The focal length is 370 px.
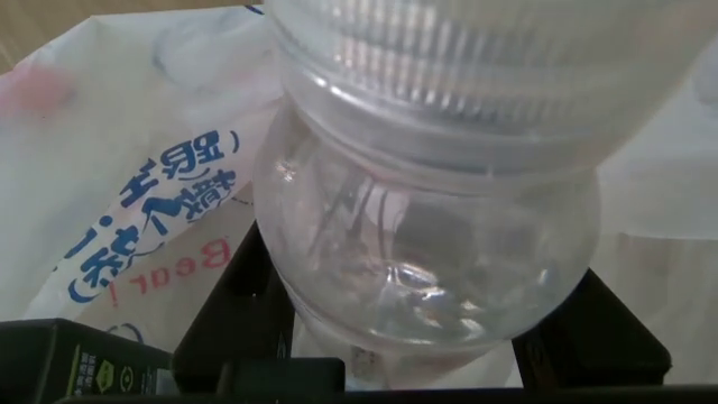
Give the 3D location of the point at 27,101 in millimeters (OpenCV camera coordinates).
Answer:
(-105, -32, 116)

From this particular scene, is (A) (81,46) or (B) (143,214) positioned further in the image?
(B) (143,214)

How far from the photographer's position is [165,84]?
137mm

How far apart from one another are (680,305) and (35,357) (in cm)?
26.1

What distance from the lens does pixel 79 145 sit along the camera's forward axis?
134mm

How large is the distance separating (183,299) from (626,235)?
9.67 inches

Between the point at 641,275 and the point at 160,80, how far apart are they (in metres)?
0.24

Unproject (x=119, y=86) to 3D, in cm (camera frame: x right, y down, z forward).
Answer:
(-8.3, -4.0, 12.7)

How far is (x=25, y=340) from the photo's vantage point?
4.01 inches

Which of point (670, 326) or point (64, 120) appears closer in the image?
point (64, 120)

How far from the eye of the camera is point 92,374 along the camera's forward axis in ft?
0.38

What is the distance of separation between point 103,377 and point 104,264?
3.16 inches

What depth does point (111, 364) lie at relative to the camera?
0.400 feet

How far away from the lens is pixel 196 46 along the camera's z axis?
127mm

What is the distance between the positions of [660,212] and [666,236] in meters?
0.01

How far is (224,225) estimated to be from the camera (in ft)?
0.70

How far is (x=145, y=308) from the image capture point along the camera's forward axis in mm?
195

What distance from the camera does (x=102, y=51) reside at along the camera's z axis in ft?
0.38

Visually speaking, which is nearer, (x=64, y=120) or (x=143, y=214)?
(x=64, y=120)

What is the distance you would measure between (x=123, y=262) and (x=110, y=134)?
0.270 ft

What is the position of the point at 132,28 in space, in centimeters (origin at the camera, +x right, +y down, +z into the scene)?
(-7.2, -5.5, 11.7)
